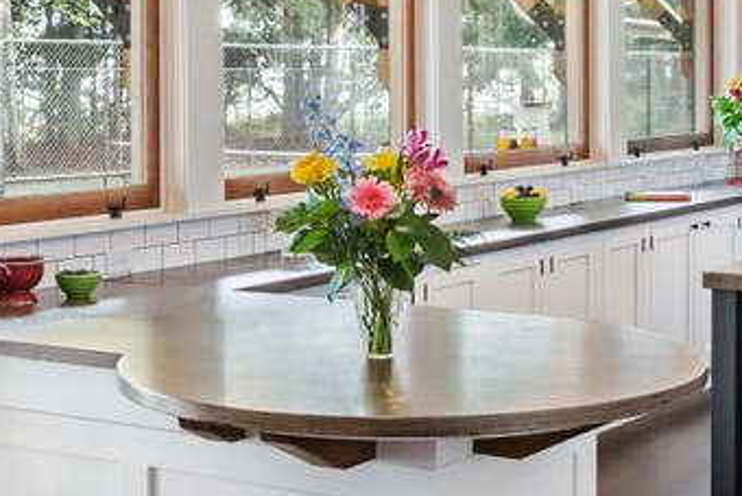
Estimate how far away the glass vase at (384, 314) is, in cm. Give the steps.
Opposite edges: (380, 279), (380, 361)
Actual span: about 17.7 cm
Span in pixels = 361 - 279 = 82 px
Focal length: about 1680 px
Depth = focal length * actual span / span in pixels = 1680 * 17.7 / 82 = 362.6 cm
